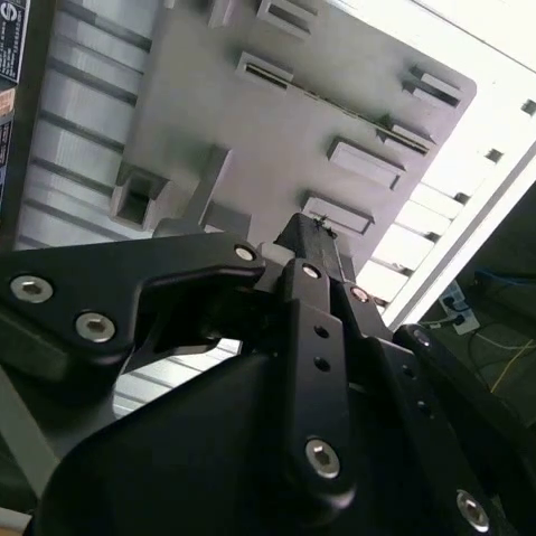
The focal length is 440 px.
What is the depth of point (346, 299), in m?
0.12
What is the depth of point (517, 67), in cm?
30.4
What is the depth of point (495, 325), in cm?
143.8
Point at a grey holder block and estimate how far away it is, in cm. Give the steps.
Pixel: (139, 199)
Edge pixels: (127, 226), (149, 172)
Apparent span = √((149 - 127)² + (226 - 172)²) = 58 px
True span ≈ 4.6 cm
Depth = focal length × true span / apparent span = 440 × 4.6 / 58 = 34.9 cm
